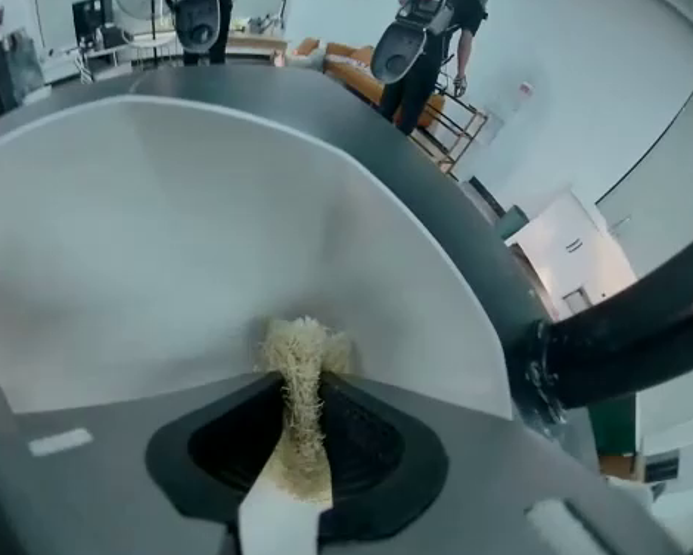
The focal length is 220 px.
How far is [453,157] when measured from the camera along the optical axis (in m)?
1.899

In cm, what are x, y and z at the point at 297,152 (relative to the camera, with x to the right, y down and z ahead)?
(-2.3, -6.3, 10.0)

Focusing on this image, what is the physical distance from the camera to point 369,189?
0.349 feet

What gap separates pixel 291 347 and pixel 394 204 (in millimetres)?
86

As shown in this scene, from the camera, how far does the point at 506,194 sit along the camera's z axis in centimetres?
197.9

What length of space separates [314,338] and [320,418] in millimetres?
40

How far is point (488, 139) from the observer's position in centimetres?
172.2

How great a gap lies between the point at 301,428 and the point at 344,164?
13.4 cm

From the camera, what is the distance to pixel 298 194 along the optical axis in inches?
4.31

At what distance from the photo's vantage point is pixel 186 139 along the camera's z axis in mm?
80

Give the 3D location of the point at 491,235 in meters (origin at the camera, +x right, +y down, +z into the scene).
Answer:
(0.125, -0.034, 0.176)

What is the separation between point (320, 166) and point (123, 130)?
0.104m

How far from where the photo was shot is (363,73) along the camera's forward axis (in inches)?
80.50

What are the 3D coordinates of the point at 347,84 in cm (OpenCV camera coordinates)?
(11.0, -247.1, 230.6)

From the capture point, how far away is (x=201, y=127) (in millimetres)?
79

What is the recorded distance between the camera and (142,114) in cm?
6.1
